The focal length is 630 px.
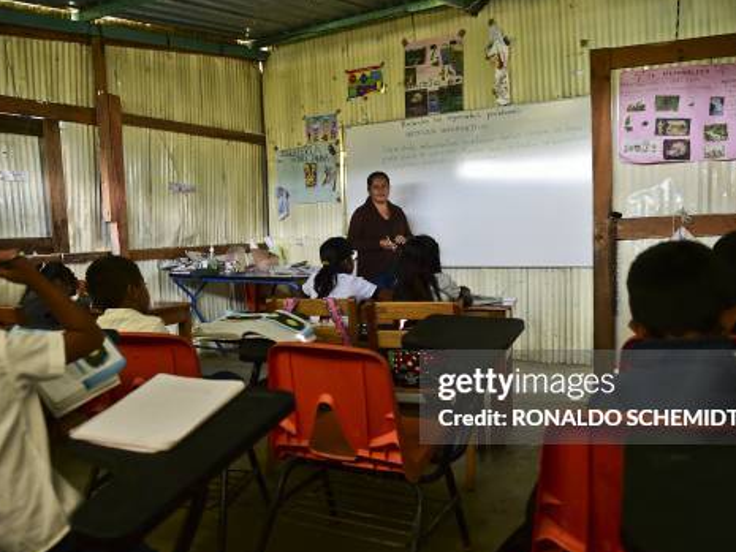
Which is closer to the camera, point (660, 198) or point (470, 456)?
point (470, 456)

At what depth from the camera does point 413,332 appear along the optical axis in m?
1.76

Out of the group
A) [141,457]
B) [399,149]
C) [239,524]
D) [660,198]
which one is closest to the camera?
[141,457]

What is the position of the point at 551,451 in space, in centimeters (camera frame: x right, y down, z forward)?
(33, 32, 114)

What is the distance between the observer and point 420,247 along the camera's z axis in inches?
127

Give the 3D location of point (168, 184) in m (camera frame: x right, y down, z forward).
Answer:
(-1.75, -0.80, 5.42)

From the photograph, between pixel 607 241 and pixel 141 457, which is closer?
pixel 141 457

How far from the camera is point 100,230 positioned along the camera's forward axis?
492 centimetres

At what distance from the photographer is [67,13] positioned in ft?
15.1

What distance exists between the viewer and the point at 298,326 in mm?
2315

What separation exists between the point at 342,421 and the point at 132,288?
0.97m

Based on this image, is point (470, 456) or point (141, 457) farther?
point (470, 456)

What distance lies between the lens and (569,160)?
15.6ft

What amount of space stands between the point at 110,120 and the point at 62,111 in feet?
1.21

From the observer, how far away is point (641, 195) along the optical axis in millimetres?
4618

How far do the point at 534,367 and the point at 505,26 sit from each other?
103 inches

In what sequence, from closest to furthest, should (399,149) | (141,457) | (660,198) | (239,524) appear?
1. (141,457)
2. (239,524)
3. (660,198)
4. (399,149)

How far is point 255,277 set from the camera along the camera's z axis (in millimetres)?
4903

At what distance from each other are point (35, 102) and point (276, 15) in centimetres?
205

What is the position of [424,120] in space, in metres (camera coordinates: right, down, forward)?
(0.47, -1.28, 5.27)

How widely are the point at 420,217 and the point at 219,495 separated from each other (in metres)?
3.49

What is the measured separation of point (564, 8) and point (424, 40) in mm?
1101

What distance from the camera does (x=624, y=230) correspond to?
4657mm
